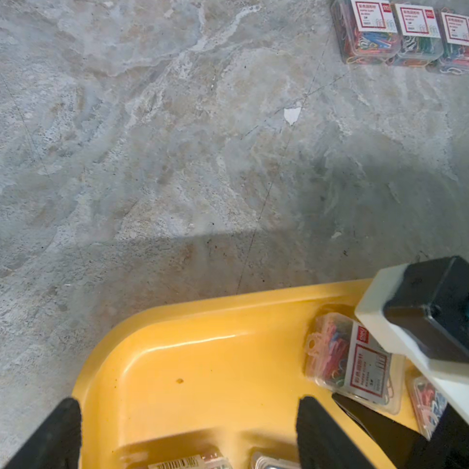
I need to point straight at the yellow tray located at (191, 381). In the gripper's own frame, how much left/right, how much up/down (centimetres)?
right: 0.3 cm, then down: 10.9 cm

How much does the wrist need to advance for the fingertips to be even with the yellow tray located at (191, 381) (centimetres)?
about 9.7 cm

